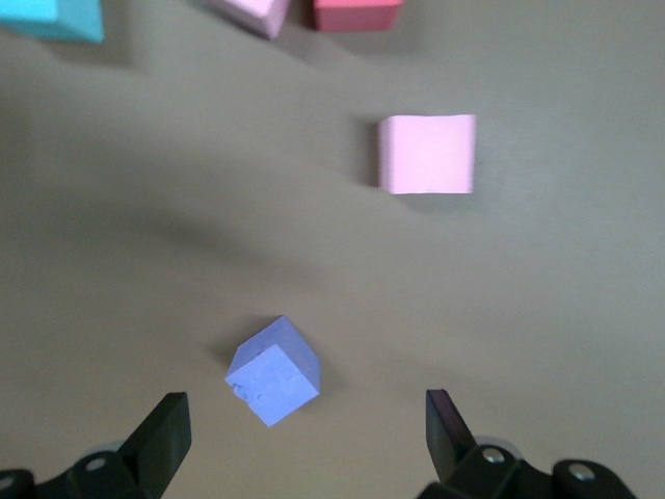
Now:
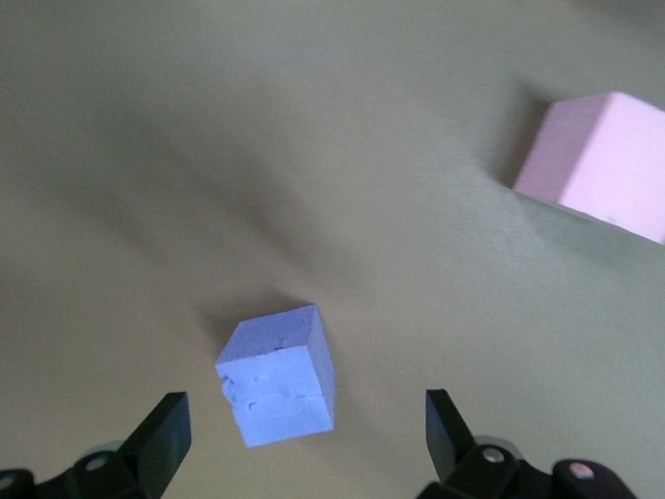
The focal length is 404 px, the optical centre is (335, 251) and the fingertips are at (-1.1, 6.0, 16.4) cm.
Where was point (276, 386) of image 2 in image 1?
[269, 378]
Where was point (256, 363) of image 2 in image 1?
[249, 367]
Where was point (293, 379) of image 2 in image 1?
[278, 369]
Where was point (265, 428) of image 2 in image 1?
[274, 410]
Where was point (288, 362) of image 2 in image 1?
[269, 359]
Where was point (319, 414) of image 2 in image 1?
[305, 386]
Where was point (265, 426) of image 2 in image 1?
[274, 408]
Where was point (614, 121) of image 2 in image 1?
[400, 132]
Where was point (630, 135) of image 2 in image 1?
[414, 137]
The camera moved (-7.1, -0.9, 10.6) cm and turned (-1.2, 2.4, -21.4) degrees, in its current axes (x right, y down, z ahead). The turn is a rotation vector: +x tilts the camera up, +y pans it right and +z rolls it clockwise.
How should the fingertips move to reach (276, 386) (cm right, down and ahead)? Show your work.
Match in image 1: (269, 378)
Lens distortion: small
Without the rotation = (269, 378) rotated by (1.2, -2.4, 21.4) degrees = (212, 334)
Shift in x = 212 - 276 = -64 px
Pixels from centre = 212 - 335 = -123 px
Depth = (focal length * move right - pixels from centre * move ahead) / shift = (404 * (-7.1) - (-123) * 10.6) / (-64) = (-2868.4 - (-1303.8)) / (-64) = -1564.6 / (-64) = 24.4 cm
Right of the camera = (x - centre x) * depth / focal length = (276 - 335) * 24.4 / 404 = -3.6 cm
Down from the camera = (y - centre y) * depth / focal length = (386 - 251) * 24.4 / 404 = 8.2 cm
From the fingertips = (right, down, depth) - fingertips = (-3.6, 8.2, 24.4) - (-1.1, 6.0, 16.4) = (-2.5, 2.2, 8.0) cm
If I closed now, would that point be between the fingertips? no
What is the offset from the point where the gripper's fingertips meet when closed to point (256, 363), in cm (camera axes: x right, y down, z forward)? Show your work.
Match in image 1: (249, 367)
Lens distortion: small
Without the rotation = (249, 367) rotated by (1.2, -2.4, 21.4) degrees = (197, 317)
Shift in x = 197 - 256 = -59 px
Pixels from centre = 197 - 335 = -138 px
Depth = (focal length * move right - pixels from centre * move ahead) / shift = (404 * (-7.1) - (-138) * 10.6) / (-59) = (-2868.4 - (-1462.8)) / (-59) = -1405.6 / (-59) = 23.8 cm
Right of the camera = (x - centre x) * depth / focal length = (256 - 335) * 23.8 / 404 = -4.7 cm
Down from the camera = (y - centre y) * depth / focal length = (363 - 251) * 23.8 / 404 = 6.6 cm
From the fingertips = (right, down, depth) - fingertips = (-4.7, 6.6, 23.8) - (-1.1, 6.0, 16.4) = (-3.6, 0.6, 7.4) cm
If I closed now, would that point be between the fingertips? no
